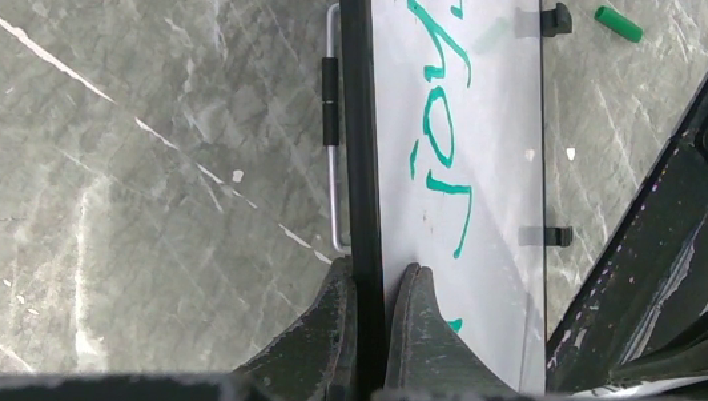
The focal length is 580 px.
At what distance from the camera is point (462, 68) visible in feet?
0.610

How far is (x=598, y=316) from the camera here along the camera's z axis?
434 mm

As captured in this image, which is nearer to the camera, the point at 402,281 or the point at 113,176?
the point at 402,281

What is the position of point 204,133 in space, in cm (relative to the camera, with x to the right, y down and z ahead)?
(-8.3, -3.7, 33.5)

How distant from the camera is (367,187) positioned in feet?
0.399

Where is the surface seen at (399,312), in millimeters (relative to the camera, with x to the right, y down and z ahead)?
(9, 21, 110)

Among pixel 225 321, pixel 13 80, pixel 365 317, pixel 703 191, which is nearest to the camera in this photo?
pixel 365 317

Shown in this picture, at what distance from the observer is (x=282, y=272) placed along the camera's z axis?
13.89 inches

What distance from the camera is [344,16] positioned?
0.396 feet

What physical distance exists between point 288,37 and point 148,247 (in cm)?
14.4

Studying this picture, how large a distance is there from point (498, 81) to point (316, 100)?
0.475 feet

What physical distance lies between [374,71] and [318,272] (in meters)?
0.250

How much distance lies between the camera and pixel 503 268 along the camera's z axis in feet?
0.787

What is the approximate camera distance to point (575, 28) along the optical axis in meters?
0.418

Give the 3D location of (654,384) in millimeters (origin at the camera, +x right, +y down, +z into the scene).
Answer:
(141, 86, 254)

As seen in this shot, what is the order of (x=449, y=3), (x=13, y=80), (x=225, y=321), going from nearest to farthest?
(x=449, y=3) < (x=13, y=80) < (x=225, y=321)

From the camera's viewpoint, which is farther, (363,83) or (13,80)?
(13,80)

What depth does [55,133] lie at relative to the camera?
1.021ft

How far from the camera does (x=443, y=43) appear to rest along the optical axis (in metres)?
0.168

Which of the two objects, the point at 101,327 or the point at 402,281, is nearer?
the point at 402,281

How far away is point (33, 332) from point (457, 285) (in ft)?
0.794

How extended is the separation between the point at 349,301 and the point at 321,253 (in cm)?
24.8

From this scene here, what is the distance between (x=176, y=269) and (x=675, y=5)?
43.2 centimetres
